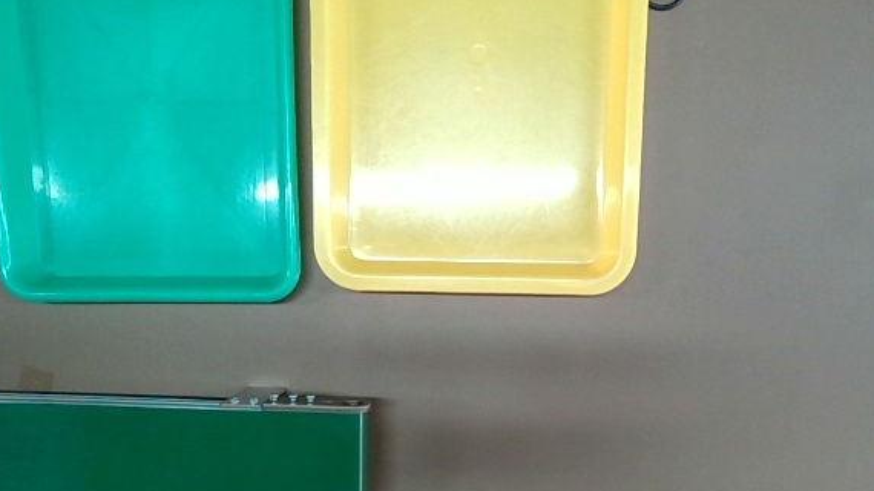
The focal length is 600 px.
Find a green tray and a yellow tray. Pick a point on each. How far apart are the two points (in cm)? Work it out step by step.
Green tray: at (141, 144), depth ≈ 50.0 cm
Yellow tray: at (479, 85), depth ≈ 49.4 cm
Gap across the image ≈ 29.0 cm
Depth gap = 50.0 - 49.4 = 0.6 cm
Distance = sqrt(gap across the image^2 + depth gap^2) = sqrt(29.0^2 + 0.6^2) = 29.0 cm
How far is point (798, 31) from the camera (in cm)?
49.0
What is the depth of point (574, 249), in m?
0.51
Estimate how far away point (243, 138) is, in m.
0.50
